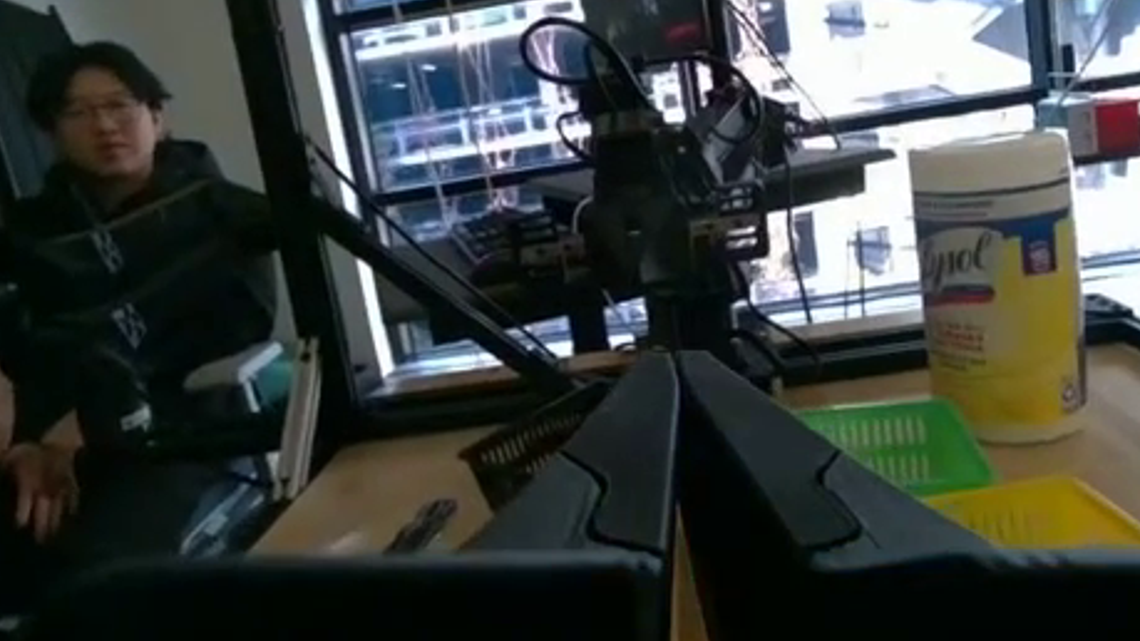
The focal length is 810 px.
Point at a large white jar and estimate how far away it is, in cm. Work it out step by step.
Pixel: (999, 286)
Endpoints: (988, 137), (1015, 443)
Size in the image = √((1015 − 988)² + (443 − 137)²) = 307 px
Actual size ≈ 20.9 cm
Depth = focal length × actual size ÷ size in the image = 810 × 20.9 ÷ 307 = 55.1 cm
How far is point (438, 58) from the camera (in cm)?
333.6
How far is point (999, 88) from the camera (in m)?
3.328
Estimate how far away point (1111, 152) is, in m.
2.024
